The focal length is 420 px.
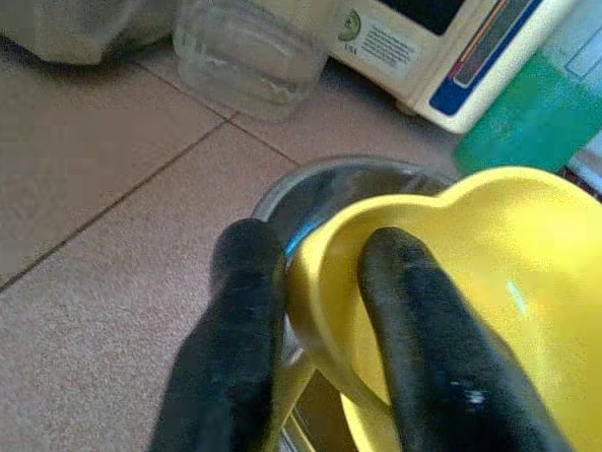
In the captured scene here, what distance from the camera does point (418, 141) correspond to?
0.28 m

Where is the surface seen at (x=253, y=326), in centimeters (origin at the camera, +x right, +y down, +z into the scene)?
(-0.7, 1.6, 6.4)

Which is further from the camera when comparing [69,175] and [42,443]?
[69,175]

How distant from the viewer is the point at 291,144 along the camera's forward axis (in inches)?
9.21

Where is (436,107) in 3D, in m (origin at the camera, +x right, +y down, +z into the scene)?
(0.086, -0.076, 0.260)

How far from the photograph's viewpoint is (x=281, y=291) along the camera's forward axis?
7.8 cm

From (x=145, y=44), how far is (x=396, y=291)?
0.21m

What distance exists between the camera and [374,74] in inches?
10.39

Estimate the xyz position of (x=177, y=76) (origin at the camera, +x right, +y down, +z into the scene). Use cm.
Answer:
(-7.0, -8.5, 23.1)

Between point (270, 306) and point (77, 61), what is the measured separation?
180 millimetres

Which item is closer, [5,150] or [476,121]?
[5,150]

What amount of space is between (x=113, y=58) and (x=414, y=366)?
227 millimetres

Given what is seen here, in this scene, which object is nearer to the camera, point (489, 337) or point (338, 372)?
point (489, 337)

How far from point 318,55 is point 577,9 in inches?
5.37

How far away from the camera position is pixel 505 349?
61 mm

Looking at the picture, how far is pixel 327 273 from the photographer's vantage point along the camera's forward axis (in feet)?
0.31

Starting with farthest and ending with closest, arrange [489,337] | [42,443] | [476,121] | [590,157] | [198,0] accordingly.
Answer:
1. [590,157]
2. [476,121]
3. [198,0]
4. [42,443]
5. [489,337]

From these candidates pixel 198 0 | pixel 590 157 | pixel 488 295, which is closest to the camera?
pixel 488 295

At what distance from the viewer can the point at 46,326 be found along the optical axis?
129 mm

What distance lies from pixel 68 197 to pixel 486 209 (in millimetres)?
153

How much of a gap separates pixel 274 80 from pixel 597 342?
197mm

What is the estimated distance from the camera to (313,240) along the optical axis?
0.09 meters

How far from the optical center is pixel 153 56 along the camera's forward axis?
0.23 m
